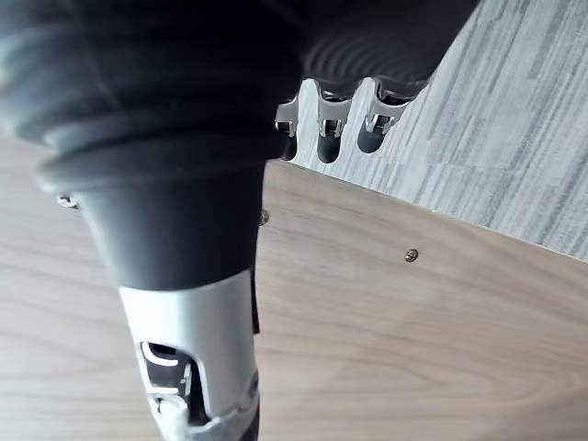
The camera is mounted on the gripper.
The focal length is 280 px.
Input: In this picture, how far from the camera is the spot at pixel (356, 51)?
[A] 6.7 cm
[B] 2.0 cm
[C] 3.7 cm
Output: A
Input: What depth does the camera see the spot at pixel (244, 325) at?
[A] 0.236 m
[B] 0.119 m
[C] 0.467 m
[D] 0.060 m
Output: D
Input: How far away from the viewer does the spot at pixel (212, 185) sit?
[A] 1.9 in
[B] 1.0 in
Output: A
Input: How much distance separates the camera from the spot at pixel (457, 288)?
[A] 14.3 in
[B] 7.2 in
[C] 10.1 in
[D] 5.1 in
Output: C
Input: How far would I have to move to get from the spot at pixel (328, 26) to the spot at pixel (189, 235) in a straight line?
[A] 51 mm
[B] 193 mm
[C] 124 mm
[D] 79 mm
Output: A
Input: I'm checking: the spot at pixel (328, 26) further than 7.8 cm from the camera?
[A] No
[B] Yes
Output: A
